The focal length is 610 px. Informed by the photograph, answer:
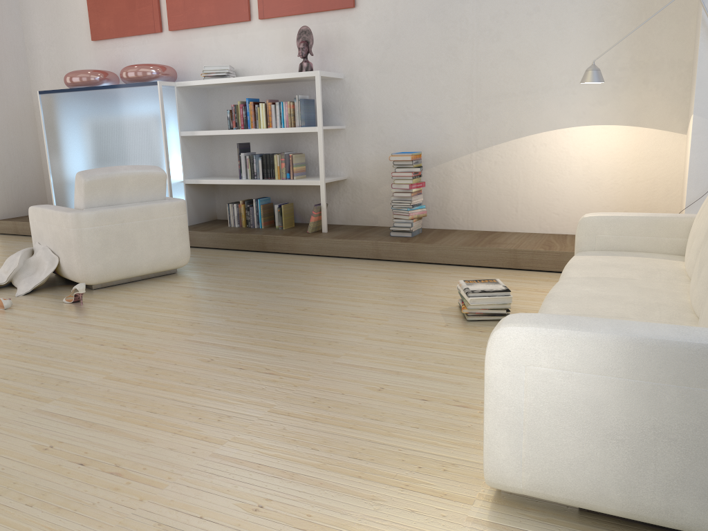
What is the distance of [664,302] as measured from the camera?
7.71 feet

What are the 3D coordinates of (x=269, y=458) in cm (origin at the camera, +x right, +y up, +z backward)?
(-28, -65, -207)

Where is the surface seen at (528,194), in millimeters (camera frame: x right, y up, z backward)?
(1453, 590, -5104)

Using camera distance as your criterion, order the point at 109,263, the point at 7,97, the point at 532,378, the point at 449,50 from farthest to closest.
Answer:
the point at 7,97
the point at 449,50
the point at 109,263
the point at 532,378

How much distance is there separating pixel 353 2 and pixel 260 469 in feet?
14.8

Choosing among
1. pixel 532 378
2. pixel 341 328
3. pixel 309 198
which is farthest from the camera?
pixel 309 198

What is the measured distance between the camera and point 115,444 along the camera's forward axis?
2196 mm

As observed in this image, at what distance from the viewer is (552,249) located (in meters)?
4.45

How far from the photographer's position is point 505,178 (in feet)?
16.9

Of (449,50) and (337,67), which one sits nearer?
(449,50)

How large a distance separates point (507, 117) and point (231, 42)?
2.83 metres

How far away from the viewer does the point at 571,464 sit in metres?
1.60

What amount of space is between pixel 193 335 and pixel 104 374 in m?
0.59

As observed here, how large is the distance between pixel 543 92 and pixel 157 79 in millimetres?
3616

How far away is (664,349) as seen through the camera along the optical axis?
1.44 m

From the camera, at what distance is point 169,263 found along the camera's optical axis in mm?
4683

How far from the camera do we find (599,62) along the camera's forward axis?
184 inches

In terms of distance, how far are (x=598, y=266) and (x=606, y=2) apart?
2.63 meters

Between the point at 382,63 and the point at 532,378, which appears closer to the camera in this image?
the point at 532,378

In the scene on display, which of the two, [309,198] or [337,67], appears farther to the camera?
[309,198]

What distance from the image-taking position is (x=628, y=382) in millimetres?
1493

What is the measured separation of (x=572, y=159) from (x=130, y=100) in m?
4.09

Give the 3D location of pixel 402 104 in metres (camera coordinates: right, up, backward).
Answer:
(0.42, 1.42, -5.42)
